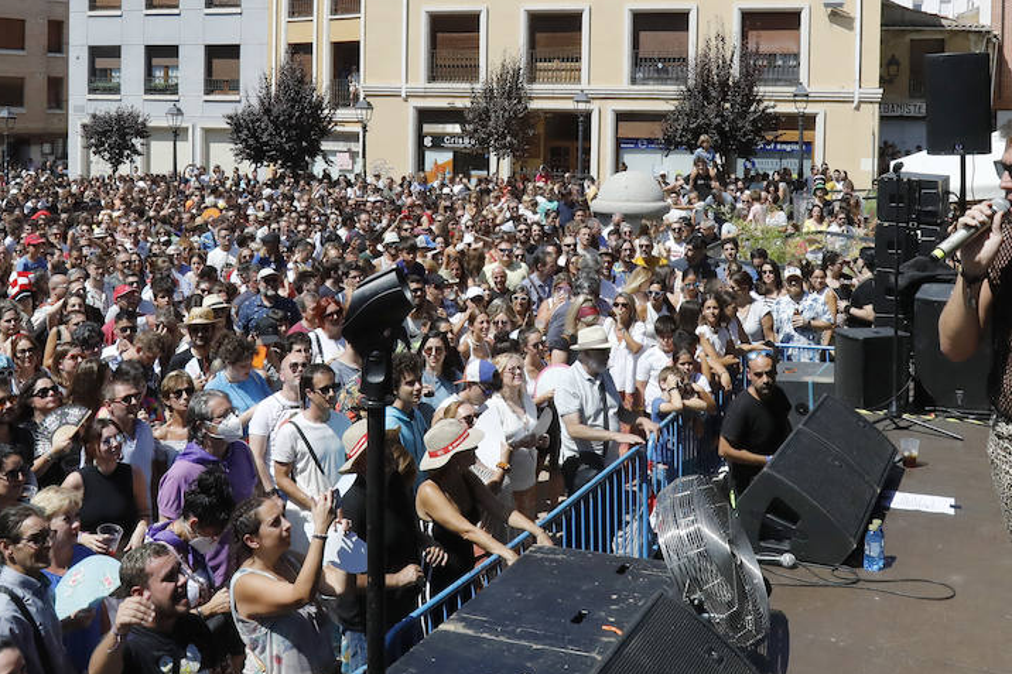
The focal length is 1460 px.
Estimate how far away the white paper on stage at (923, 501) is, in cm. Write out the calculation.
Edges: (891, 501), (958, 508)
Real size ≈ 36.2 cm
Apparent size = √((958 − 891)² + (508 − 501)²) = 67 px
Distance from the camera = focal length × real size / apparent size = 1460 × 36.2 / 67 = 788.8 cm
